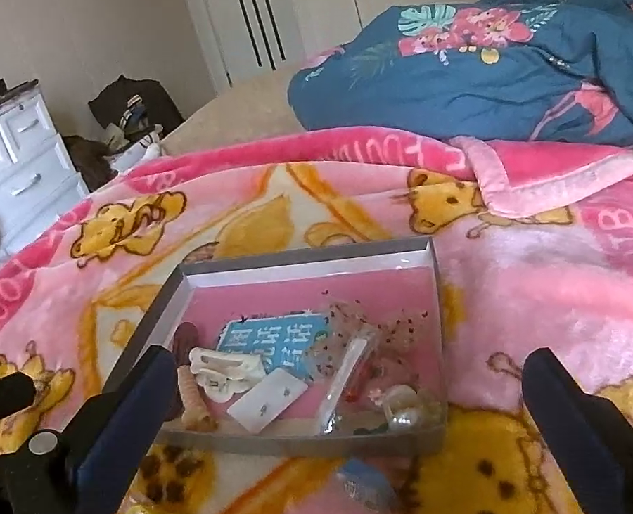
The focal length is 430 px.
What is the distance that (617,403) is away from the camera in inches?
9.80

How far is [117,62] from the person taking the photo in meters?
2.290

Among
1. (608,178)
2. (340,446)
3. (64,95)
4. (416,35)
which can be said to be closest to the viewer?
(340,446)

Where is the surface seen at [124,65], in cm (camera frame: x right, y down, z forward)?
(-124.0, -119.0, 235.5)

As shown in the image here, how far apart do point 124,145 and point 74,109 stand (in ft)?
1.788

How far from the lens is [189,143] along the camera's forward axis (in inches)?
44.50

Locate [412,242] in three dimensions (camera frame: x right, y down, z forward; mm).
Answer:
(100, -15, 443)

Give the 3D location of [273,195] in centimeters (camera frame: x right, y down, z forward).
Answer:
(-6.7, -9.5, 67.1)

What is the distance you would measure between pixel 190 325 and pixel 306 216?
0.781ft

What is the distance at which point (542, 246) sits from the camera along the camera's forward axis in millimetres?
405

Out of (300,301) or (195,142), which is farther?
(195,142)

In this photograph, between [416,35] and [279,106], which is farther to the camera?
[279,106]

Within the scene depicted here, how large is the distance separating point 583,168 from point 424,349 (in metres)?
0.324

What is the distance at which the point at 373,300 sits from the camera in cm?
43.2

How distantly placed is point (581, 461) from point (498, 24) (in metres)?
0.628

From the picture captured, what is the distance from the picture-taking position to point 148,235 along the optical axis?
2.198ft

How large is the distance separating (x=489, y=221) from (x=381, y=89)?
29.7 centimetres

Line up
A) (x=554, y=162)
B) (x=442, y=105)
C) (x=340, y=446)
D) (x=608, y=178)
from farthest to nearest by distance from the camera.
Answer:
(x=442, y=105), (x=554, y=162), (x=608, y=178), (x=340, y=446)

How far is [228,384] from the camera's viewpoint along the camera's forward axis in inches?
14.50

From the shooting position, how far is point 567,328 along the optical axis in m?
0.320

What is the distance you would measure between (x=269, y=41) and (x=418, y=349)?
335.2 centimetres

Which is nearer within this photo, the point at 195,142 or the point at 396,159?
the point at 396,159

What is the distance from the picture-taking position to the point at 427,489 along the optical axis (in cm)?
26.1
